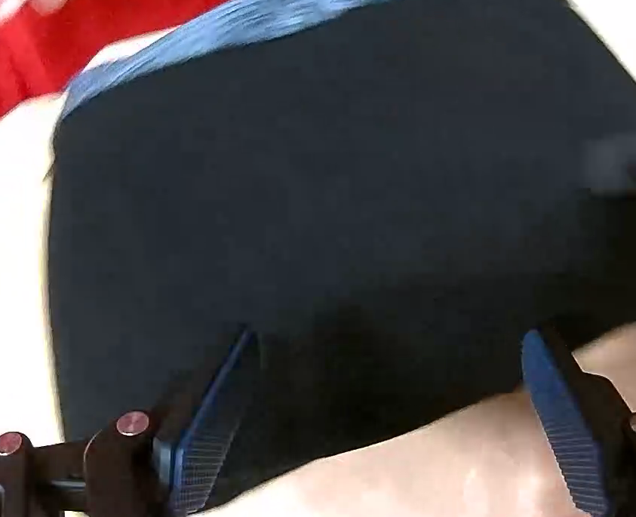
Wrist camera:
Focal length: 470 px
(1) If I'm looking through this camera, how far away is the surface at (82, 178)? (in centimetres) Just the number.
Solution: 20.6
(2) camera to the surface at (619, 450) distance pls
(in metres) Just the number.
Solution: 0.064
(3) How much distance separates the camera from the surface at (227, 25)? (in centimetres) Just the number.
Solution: 19.6
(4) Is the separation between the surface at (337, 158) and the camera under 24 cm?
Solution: Yes.
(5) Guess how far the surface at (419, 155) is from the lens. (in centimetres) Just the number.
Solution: 16.4
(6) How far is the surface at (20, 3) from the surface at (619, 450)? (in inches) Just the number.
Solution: 13.4
